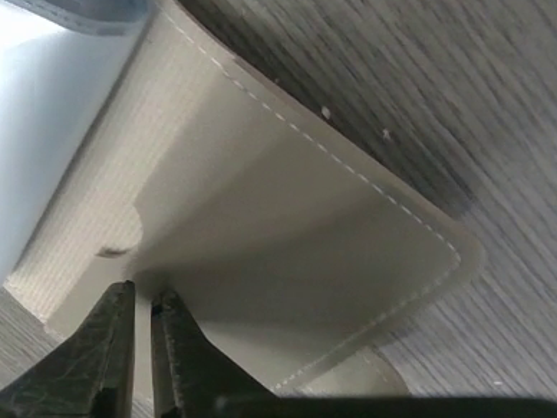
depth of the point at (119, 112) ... 4.9 inches
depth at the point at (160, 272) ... 5.6 inches
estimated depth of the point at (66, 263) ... 5.9 inches
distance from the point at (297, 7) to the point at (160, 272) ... 2.6 inches
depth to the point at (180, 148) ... 4.9 inches
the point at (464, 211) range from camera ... 5.1 inches
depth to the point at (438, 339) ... 5.9 inches
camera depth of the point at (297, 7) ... 4.4 inches
